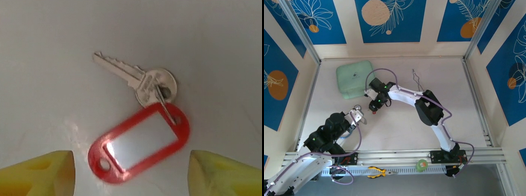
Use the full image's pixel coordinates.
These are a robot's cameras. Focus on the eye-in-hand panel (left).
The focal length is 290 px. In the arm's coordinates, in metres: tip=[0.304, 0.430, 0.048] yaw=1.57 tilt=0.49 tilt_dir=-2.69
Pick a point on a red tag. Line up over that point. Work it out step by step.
Red tag: pixel (140, 138)
Where the gripper would land: (147, 138)
Error right in the picture ≈ -0.003 m
Error up in the picture ≈ 0.000 m
Picture right, in the arm's axes = (cos(yaw), sin(yaw)) = (cos(1.57), sin(1.57)) = (0.001, 1.000)
Picture up, in the arm's axes = (-sin(yaw), cos(yaw)) = (-1.000, 0.001)
Move = error right × picture right + error up × picture up = -0.003 × (0.001, 1.000) + 0.000 × (-1.000, 0.001) = (0.000, -0.003) m
Goal = tip + move = (0.304, 0.430) + (0.000, -0.003) = (0.304, 0.427) m
Length of the move = √(0.000² + (-0.003)²) = 0.003 m
Already lined up (within 0.02 m)? 0.003 < 0.02, so yes
